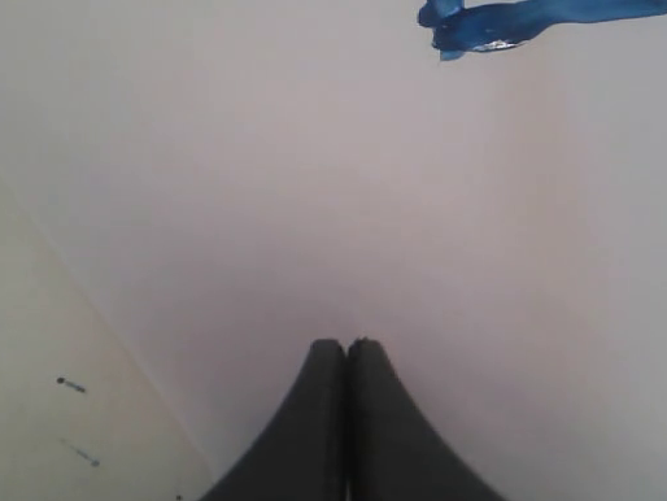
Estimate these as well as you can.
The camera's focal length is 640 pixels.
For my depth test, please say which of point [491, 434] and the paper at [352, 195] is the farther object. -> The paper at [352, 195]
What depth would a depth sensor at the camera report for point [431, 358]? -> Approximately 13.9 cm
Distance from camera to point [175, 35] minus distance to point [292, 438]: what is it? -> Approximately 8.5 cm
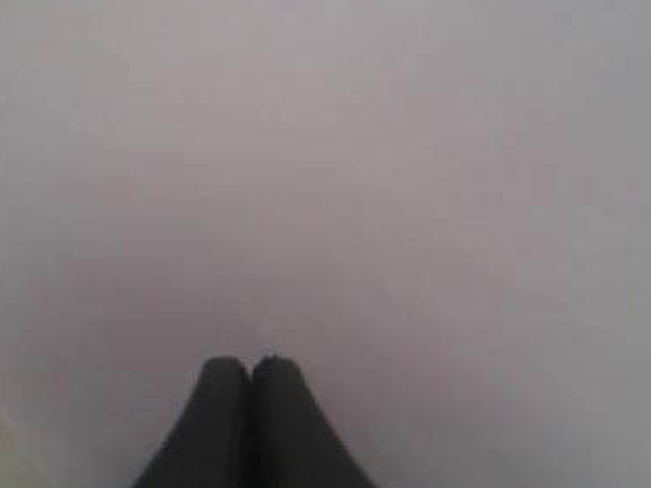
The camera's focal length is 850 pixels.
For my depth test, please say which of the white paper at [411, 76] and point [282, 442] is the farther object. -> The white paper at [411, 76]
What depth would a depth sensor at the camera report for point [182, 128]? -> Approximately 15.5 cm
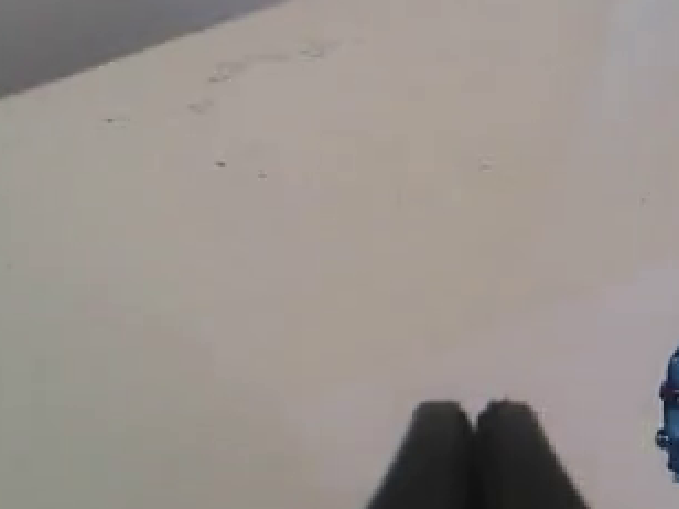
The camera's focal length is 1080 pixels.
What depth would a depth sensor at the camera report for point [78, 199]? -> Approximately 40.5 cm
